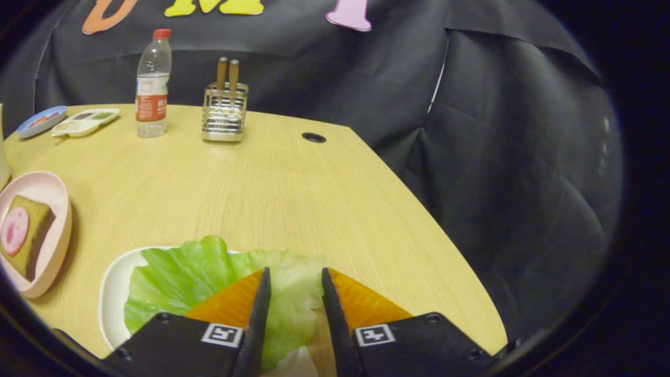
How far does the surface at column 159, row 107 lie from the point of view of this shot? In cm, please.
25.9 cm
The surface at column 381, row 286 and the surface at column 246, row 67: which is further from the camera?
the surface at column 246, row 67
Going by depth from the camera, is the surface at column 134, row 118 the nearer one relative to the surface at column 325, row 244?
no
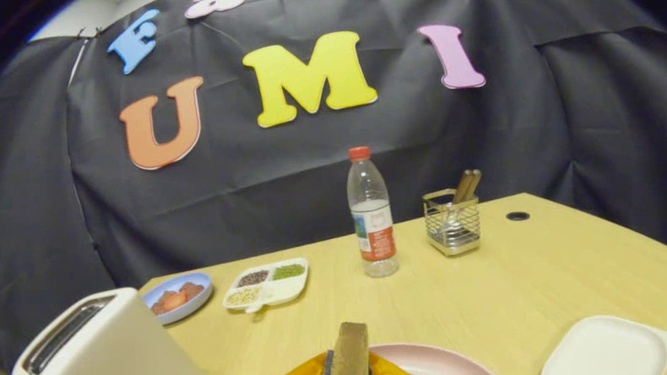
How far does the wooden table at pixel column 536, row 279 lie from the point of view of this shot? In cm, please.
28.0 cm
